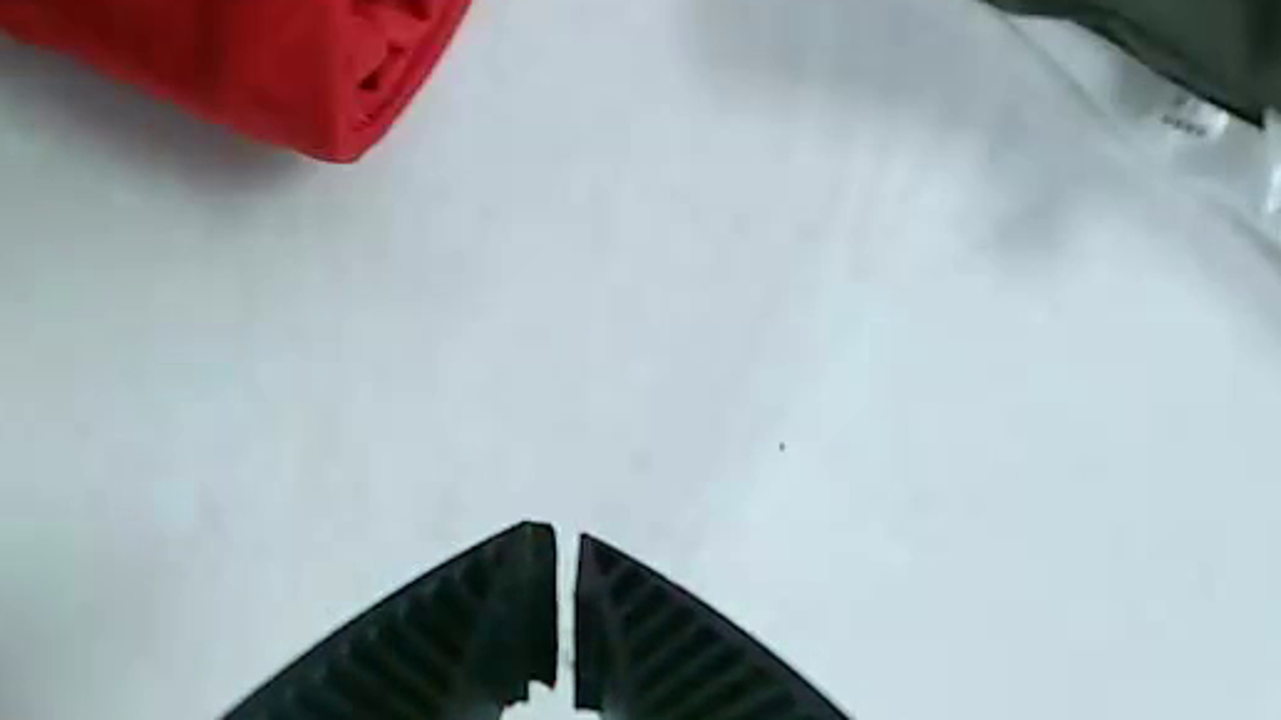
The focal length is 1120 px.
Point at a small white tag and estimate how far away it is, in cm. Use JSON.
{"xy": [1182, 115], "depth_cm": 19.4}
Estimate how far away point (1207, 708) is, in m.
0.23
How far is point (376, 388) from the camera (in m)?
0.18
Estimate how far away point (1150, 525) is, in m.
0.22
